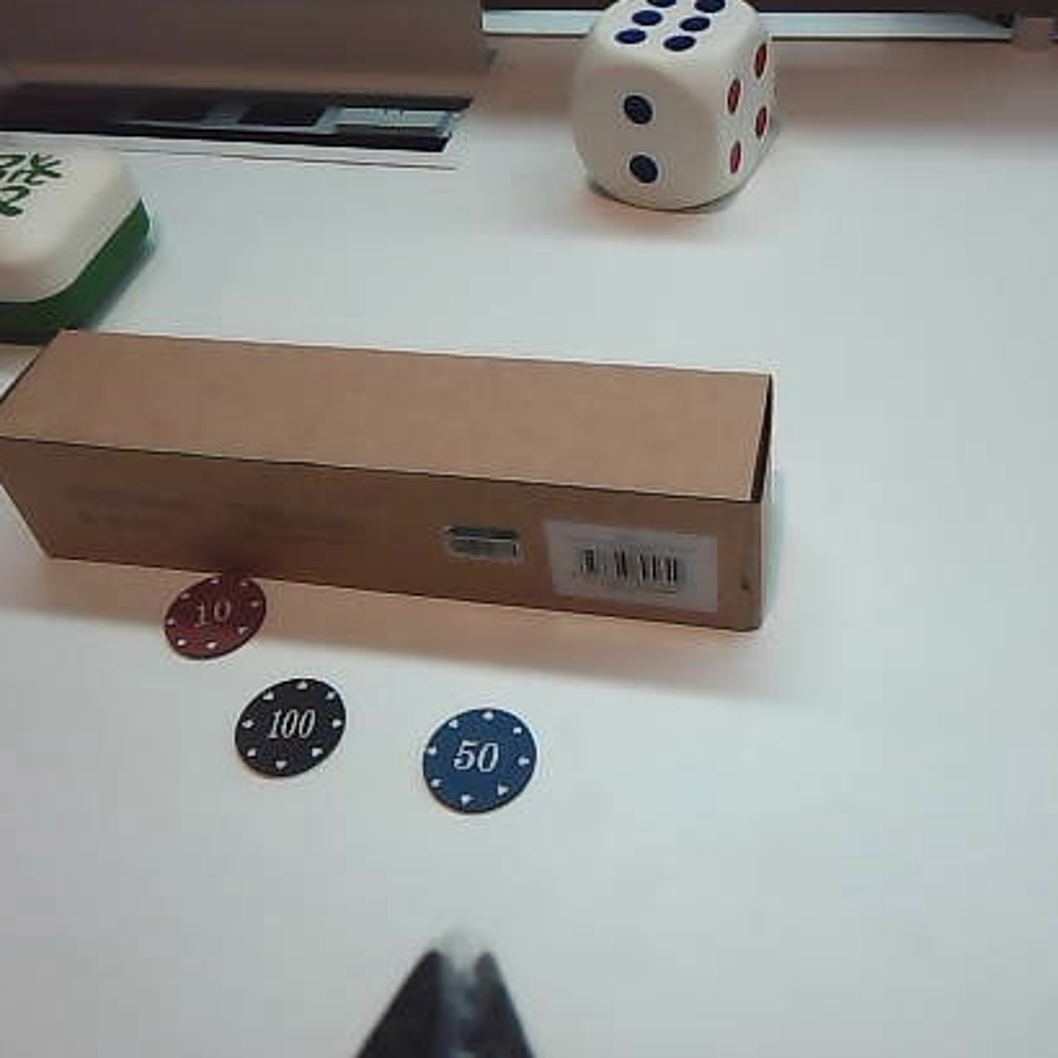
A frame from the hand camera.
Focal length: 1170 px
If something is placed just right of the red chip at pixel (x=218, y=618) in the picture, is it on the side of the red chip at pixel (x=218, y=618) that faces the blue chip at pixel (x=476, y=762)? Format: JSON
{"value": "yes"}
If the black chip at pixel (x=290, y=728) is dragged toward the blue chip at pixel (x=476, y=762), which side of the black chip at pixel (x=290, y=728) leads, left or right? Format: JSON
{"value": "right"}
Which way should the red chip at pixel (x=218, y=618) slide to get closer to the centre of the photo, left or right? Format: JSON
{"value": "right"}
